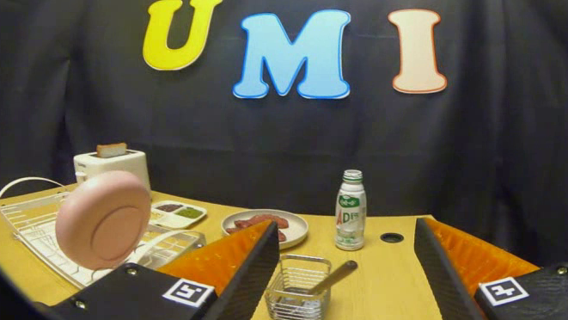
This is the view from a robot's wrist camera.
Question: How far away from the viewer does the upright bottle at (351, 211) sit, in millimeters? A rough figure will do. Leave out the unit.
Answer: 531

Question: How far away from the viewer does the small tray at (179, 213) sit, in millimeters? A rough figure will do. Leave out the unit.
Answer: 670

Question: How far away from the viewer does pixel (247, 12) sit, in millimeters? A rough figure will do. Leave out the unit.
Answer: 772

